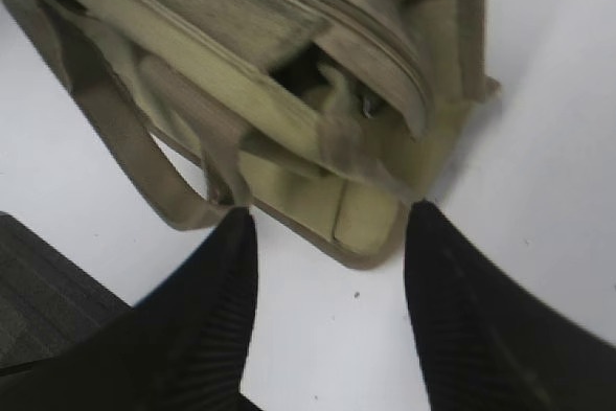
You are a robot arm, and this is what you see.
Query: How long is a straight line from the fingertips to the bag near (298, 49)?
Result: approx. 67 mm
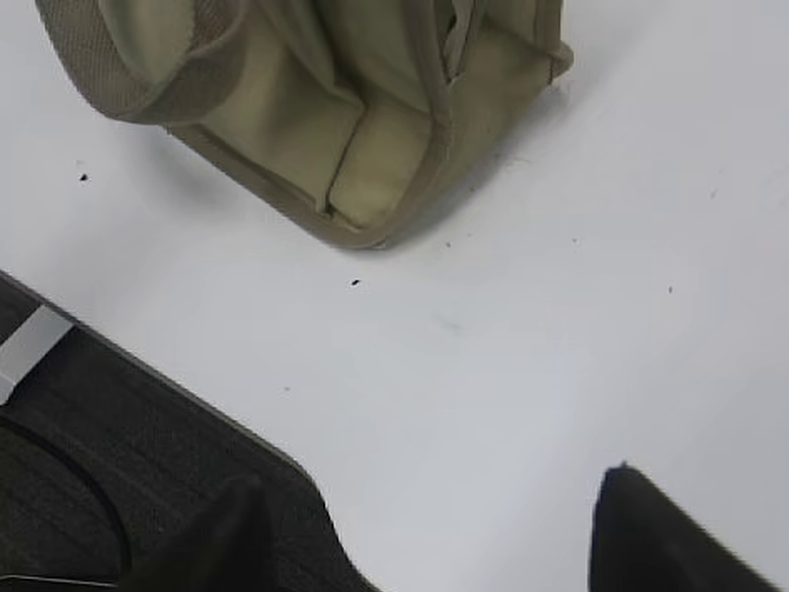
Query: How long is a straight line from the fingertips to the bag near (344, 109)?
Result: approx. 254 mm
